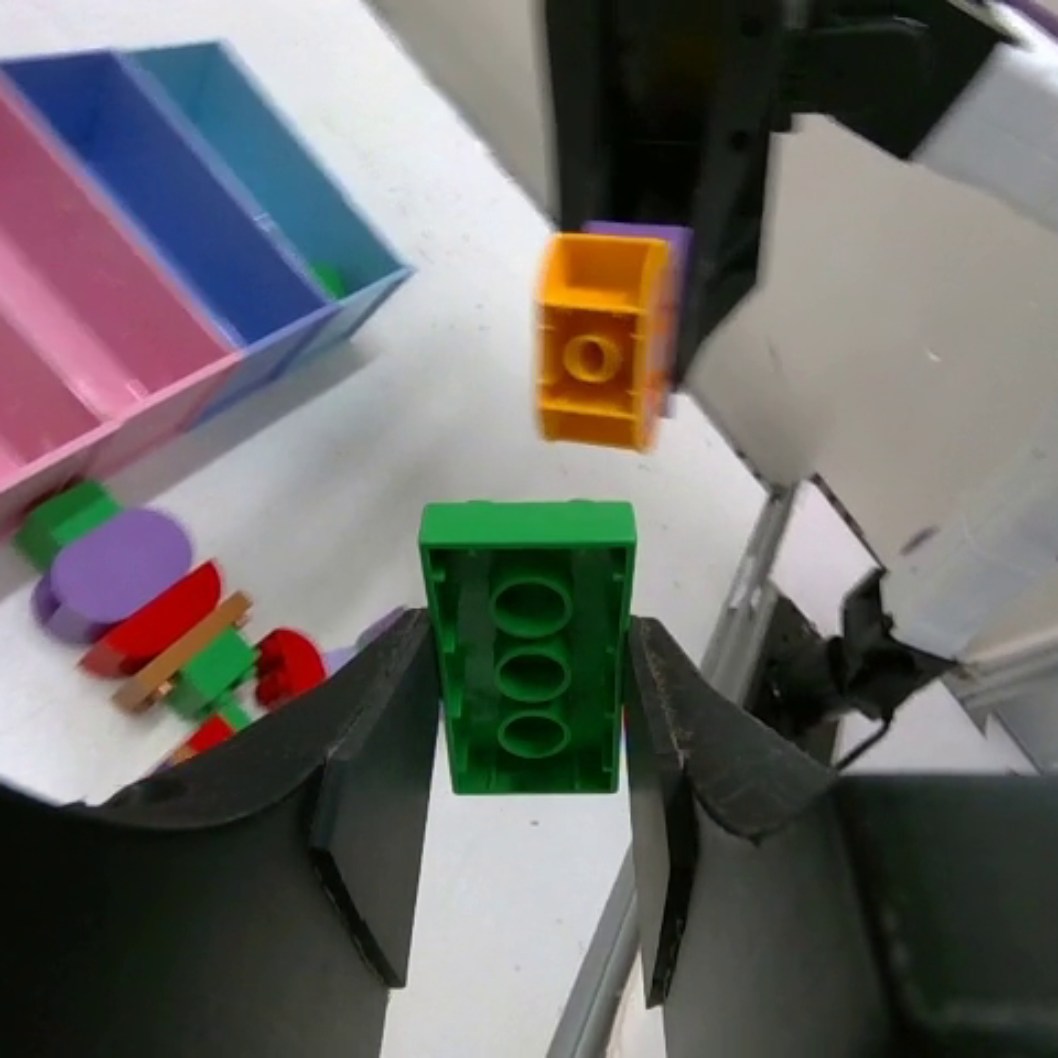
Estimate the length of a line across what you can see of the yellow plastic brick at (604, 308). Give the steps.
Actual span ≈ 6.0 cm
Edges: (602, 443), (606, 236)
Apparent span = sqrt((606 - 602)^2 + (443 - 236)^2) = 207 px
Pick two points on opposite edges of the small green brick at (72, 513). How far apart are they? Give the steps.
Actual span ≈ 4.1 cm
Edges: (23, 552), (103, 490)
Apparent span = sqrt((103 - 23)^2 + (552 - 490)^2) = 101 px
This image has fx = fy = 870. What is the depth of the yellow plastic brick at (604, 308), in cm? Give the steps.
Depth = focal length * actual span / apparent span = 870 * 6.0 / 207 = 25.2 cm
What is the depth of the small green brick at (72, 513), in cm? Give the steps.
Depth = focal length * actual span / apparent span = 870 * 4.1 / 101 = 35.3 cm
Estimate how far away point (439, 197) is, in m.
0.703
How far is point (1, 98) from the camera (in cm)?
37.6
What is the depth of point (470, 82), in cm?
86.1
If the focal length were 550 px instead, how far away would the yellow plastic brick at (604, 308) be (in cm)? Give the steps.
Depth = focal length * actual span / apparent span = 550 * 6.0 / 207 = 15.9 cm
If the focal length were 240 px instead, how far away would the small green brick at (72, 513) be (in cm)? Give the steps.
Depth = focal length * actual span / apparent span = 240 * 4.1 / 101 = 9.7 cm
